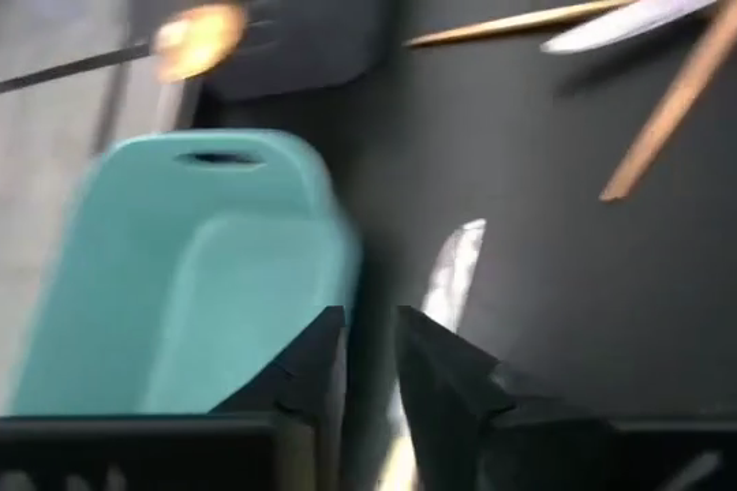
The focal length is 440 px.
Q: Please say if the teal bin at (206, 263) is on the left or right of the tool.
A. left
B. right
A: A.
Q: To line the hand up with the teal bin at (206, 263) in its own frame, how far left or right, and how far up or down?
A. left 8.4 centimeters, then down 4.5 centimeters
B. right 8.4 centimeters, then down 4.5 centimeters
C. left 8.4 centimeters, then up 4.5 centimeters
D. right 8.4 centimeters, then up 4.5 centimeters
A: A.
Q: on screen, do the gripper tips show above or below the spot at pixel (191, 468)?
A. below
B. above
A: B.
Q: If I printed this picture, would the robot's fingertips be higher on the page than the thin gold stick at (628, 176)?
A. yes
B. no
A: B.
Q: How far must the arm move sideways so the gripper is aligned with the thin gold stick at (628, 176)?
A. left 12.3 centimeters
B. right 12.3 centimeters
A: B.
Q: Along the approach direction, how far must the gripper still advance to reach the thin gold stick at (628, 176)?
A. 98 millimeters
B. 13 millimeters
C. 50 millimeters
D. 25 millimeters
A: A.
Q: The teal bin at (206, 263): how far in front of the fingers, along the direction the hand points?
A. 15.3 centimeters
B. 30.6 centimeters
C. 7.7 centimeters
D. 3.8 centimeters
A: A.
